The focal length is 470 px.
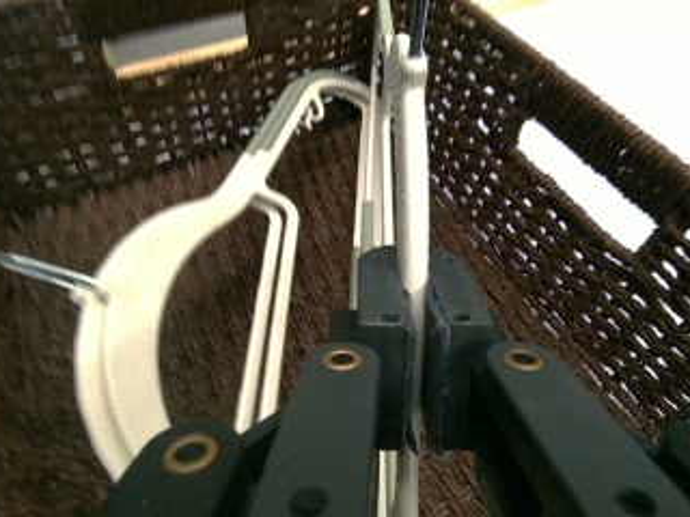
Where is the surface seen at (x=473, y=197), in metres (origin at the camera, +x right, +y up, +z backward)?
(0.077, 0.037, -0.279)

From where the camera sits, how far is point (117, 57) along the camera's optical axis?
0.252 metres

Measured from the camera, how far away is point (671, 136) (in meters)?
0.367

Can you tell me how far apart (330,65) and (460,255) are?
0.157 m

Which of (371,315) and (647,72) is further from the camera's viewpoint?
(647,72)

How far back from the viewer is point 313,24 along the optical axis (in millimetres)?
290

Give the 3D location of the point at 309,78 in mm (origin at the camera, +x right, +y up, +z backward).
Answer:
(-22, 113, -293)

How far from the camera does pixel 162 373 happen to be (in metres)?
0.233

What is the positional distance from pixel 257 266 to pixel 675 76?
0.420 meters

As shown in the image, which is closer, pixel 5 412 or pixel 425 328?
pixel 425 328

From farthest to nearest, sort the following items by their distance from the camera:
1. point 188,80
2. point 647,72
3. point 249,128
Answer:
point 647,72 → point 249,128 → point 188,80

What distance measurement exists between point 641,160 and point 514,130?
0.068 metres

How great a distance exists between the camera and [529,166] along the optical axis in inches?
9.22

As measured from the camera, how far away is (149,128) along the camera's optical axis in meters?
0.285

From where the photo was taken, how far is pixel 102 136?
10.78 inches

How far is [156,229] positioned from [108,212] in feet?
0.381

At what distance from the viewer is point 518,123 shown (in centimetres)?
22.7
